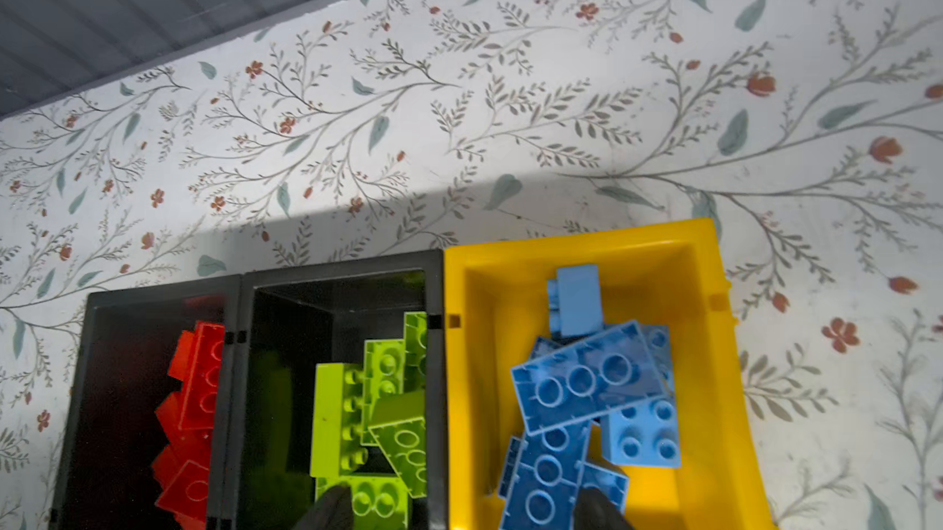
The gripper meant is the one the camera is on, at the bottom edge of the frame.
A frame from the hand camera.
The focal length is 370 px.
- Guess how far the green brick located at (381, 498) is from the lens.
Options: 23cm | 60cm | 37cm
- 23cm
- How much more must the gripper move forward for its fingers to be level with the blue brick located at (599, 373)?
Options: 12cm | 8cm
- 8cm
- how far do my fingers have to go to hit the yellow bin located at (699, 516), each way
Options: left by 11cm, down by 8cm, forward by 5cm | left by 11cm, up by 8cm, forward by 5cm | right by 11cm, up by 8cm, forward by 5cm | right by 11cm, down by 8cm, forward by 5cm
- right by 11cm, down by 8cm, forward by 5cm
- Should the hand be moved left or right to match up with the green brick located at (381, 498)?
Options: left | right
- left
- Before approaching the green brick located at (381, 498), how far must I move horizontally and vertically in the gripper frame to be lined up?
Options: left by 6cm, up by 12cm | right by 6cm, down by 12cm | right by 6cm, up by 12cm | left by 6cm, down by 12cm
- left by 6cm, down by 12cm
